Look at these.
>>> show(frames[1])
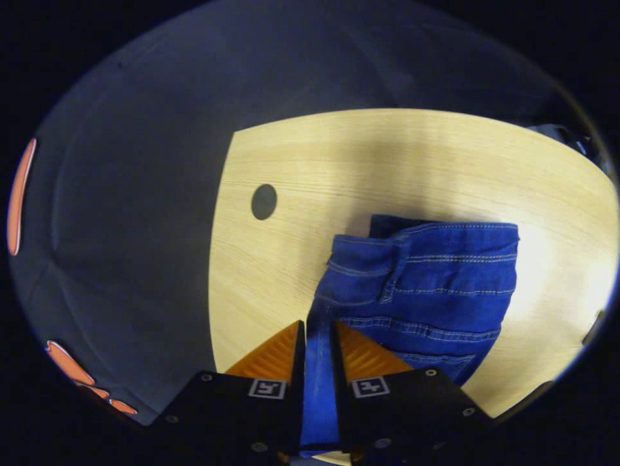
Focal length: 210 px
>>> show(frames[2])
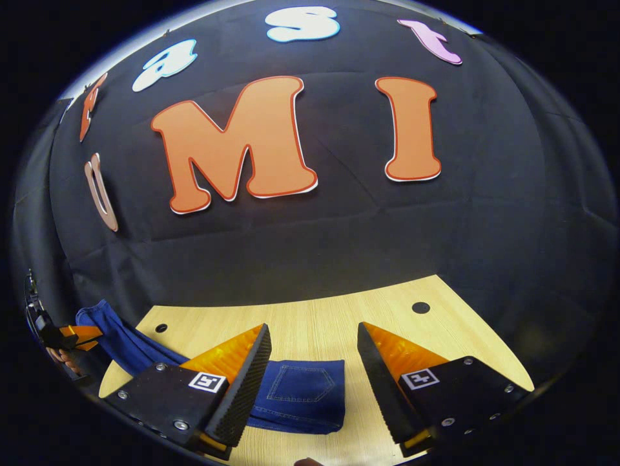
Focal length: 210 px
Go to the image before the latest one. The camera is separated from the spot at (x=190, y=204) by 29 cm.
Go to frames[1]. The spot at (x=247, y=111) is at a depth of 30 cm.
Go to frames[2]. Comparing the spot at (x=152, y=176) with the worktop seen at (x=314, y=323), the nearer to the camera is the spot at (x=152, y=176).
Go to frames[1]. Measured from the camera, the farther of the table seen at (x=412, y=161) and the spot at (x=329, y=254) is the spot at (x=329, y=254).
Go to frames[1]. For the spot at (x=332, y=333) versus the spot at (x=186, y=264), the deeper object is the spot at (x=186, y=264).
